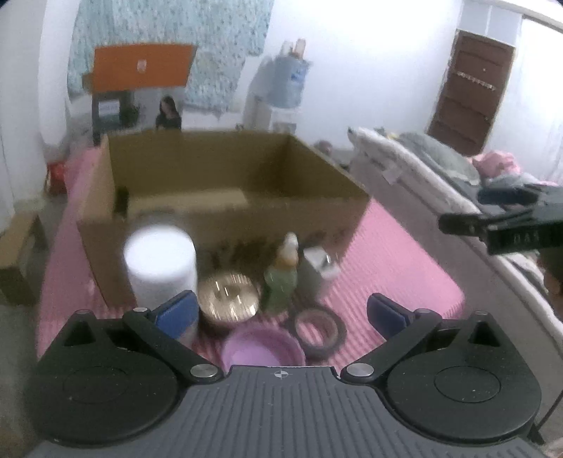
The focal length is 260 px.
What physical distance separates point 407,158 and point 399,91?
200.5 cm

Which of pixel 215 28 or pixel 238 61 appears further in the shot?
pixel 238 61

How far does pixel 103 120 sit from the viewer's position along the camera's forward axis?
0.839 metres

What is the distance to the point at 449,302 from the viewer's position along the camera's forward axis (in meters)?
0.337

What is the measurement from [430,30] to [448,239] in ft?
8.537

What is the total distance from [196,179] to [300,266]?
0.224 m

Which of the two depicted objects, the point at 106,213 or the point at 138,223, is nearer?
the point at 138,223

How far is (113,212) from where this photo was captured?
30.6 centimetres

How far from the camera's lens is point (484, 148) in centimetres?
205.0

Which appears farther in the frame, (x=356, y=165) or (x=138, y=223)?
(x=356, y=165)

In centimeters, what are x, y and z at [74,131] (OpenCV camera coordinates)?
(-135.7, -64.9, 121.7)

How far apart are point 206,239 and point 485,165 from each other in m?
1.226

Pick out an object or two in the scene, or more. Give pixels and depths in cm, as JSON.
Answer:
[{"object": "mat", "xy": [405, 268], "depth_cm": 38.2}, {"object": "box", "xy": [225, 197], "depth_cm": 42.2}, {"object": "tape roll", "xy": [318, 328], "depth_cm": 26.6}]

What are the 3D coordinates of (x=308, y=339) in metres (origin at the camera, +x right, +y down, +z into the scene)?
(0.025, 0.108, 0.252)

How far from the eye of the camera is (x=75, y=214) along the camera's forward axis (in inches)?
11.79

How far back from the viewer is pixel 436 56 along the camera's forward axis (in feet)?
6.625

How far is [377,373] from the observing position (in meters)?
0.061

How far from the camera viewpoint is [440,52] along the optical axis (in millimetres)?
1995
